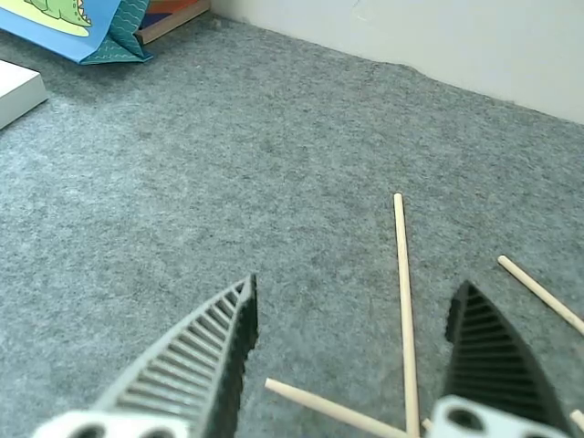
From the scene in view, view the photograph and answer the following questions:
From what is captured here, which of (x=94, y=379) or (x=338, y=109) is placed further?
(x=338, y=109)

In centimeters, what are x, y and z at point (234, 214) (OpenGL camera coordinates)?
(-3.7, 0.3, -26.7)

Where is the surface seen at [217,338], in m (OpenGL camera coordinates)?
(-0.018, -0.029, -0.100)

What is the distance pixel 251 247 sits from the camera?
250 millimetres

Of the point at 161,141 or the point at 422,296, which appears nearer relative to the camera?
the point at 422,296

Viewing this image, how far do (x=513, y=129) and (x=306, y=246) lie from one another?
244mm

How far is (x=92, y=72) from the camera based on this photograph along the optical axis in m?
0.363

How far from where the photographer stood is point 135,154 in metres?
0.297

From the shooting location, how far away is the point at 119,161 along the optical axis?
0.951 feet

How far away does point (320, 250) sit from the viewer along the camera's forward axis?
0.831 feet

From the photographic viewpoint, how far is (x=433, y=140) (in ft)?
1.138

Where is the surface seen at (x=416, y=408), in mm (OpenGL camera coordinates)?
(59, -88, -193)

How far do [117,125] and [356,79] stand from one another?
0.224 m

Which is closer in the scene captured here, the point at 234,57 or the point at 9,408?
the point at 9,408

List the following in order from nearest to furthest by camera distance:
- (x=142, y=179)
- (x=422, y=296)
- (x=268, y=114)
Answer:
(x=422, y=296) < (x=142, y=179) < (x=268, y=114)

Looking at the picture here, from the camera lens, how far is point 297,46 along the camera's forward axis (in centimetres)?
43.9

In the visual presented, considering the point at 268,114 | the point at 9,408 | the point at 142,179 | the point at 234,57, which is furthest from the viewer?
the point at 234,57

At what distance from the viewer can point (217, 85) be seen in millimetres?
371

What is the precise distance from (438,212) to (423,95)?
158 millimetres

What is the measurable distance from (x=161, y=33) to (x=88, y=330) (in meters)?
0.327

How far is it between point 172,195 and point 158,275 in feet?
0.207

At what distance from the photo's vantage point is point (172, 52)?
1.318ft

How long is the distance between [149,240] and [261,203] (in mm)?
75
